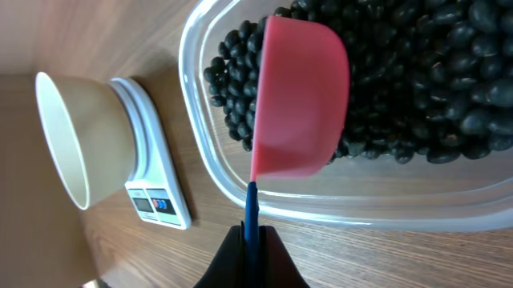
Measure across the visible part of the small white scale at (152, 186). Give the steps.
True size ~ 21.3 cm
Opposite edges: (118, 77), (165, 225)
Size in the image = sqrt((165 - 118)**2 + (225 - 77)**2) = 155 px
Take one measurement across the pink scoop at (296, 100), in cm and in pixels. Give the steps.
True size ~ 3.6 cm
Opposite edges: (257, 97), (346, 106)
Size in the image = sqrt((346 - 257)**2 + (106 - 97)**2) = 89 px
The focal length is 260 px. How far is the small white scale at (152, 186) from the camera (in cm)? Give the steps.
Distance = focal length * true size / size in the image = 260 * 21.3 / 155 = 35.7 cm
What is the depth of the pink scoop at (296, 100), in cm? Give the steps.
Distance = focal length * true size / size in the image = 260 * 3.6 / 89 = 10.5 cm
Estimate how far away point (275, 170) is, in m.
0.107
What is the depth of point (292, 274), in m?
0.060
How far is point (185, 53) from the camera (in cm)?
14.9
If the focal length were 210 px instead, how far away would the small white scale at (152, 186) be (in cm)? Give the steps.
Distance = focal length * true size / size in the image = 210 * 21.3 / 155 = 28.9 cm
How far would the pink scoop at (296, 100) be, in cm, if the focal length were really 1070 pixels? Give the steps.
Distance = focal length * true size / size in the image = 1070 * 3.6 / 89 = 43.3 cm
